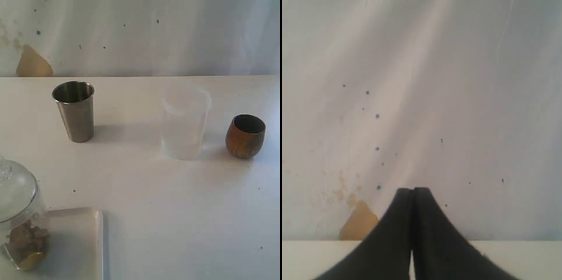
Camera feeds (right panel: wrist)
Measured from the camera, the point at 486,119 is 71 cm away.
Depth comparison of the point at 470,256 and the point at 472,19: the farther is the point at 472,19.
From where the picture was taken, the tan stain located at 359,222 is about 72 cm away.
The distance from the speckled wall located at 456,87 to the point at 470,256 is 63 cm.
